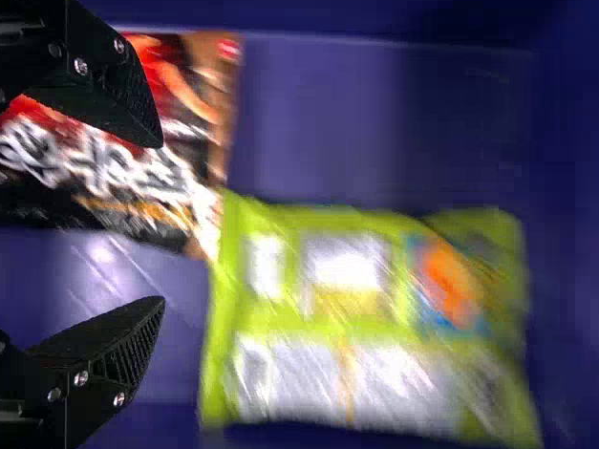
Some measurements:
For this image, determine the depth of pixel (267, 150). around 302 millimetres
Along the viewing direction, how far away is pixel (410, 427)? around 253 millimetres
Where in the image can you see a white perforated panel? I don't see a white perforated panel.
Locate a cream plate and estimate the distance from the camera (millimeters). The camera can't see the cream plate from here.
